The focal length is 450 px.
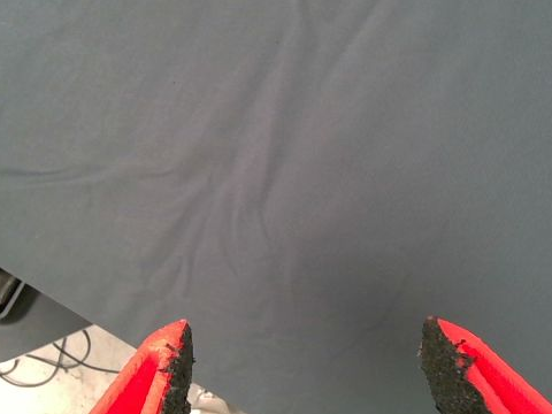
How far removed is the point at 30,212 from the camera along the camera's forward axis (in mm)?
315

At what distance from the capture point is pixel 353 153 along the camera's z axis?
1.020 ft

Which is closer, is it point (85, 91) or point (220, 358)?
point (85, 91)

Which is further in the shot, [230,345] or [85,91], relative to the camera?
[230,345]

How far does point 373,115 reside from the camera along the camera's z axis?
0.305 meters

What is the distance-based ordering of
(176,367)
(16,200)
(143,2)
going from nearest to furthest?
(176,367)
(143,2)
(16,200)

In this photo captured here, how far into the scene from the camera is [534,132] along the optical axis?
310mm

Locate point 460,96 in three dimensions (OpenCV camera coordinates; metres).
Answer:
(0.124, -0.075, 0.303)

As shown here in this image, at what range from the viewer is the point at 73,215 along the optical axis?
31.6 centimetres

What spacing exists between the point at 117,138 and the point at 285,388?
233 millimetres

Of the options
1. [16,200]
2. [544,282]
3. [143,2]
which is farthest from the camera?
[544,282]

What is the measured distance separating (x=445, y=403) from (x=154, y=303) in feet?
0.930

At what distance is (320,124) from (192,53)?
0.315 ft

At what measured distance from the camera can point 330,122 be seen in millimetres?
305

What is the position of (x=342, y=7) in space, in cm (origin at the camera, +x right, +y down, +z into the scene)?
(4.2, -12.7, 28.7)

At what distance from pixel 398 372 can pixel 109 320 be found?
233mm

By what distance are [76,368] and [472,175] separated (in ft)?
4.572

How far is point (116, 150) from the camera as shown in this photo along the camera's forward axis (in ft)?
1.002

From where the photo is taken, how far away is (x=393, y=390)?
35.8 cm

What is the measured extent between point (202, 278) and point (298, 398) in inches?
5.12

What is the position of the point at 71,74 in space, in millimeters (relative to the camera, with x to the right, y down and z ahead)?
(-134, -87, 292)

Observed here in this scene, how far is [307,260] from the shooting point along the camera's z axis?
330 millimetres

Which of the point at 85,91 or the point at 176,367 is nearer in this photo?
the point at 176,367
